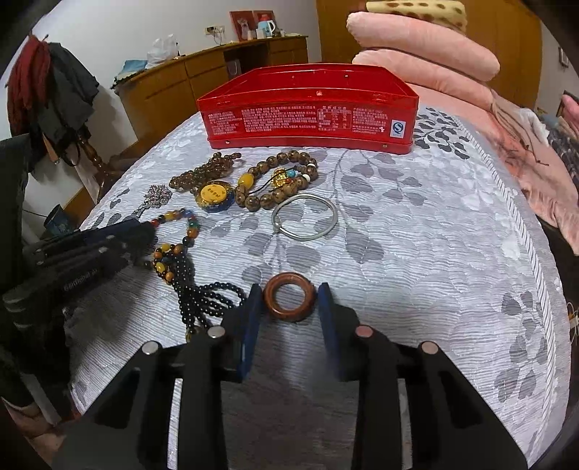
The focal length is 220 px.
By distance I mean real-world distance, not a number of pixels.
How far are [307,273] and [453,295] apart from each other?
0.096 meters

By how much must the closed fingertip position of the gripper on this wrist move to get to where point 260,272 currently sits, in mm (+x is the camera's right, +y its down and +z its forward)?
(-20, -15, 7)

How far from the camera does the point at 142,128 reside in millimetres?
1242

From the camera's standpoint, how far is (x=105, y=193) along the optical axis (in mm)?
1106

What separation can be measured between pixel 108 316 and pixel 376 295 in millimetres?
191

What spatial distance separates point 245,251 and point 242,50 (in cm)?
224.8

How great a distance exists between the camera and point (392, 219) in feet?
0.498

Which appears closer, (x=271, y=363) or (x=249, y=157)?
(x=271, y=363)

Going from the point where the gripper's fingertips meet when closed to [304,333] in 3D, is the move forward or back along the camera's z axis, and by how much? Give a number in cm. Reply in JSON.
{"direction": "back", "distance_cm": 2.0}

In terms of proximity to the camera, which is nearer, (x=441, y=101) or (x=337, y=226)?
(x=337, y=226)

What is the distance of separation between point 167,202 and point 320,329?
0.180 meters

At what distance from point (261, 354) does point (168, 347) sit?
5.1 centimetres

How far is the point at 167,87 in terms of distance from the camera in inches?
42.17

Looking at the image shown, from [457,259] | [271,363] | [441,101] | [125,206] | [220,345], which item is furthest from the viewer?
[441,101]

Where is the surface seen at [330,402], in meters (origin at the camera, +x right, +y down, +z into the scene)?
(0.019, 0.079, 0.084)

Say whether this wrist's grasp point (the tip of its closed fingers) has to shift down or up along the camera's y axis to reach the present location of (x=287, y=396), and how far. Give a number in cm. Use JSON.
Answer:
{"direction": "down", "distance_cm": 4.1}

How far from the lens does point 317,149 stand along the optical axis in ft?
0.732

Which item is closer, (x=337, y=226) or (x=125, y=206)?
(x=337, y=226)

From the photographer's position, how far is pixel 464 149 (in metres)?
0.214

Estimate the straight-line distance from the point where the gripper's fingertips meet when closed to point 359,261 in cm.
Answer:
4.7

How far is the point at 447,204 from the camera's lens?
15.6 centimetres

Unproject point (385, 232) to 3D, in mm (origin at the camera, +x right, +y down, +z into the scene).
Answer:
(66, -4, 145)

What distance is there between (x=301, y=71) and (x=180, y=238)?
36.6 cm

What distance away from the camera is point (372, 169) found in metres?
0.194

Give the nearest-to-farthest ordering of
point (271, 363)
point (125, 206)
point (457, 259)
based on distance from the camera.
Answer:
point (271, 363) < point (457, 259) < point (125, 206)

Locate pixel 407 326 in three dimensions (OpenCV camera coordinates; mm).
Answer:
(65, 49, 104)

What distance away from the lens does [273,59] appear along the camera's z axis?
1.688 meters
